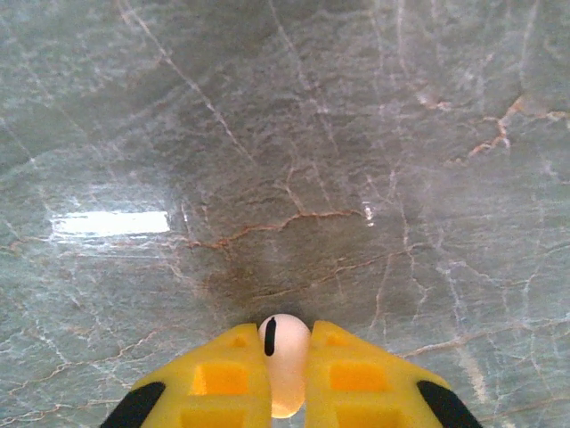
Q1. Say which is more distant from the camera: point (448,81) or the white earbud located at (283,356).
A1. Probably the white earbud located at (283,356).

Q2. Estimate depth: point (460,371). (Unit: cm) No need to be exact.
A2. It's roughly 11cm from the lens.

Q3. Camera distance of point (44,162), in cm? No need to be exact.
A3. Looks like 6cm.

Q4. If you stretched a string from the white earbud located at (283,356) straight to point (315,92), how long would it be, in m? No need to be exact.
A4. It's about 0.06m.

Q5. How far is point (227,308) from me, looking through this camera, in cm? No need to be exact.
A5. Roughly 9cm from the viewpoint.

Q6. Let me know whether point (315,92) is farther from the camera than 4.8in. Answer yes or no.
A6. no

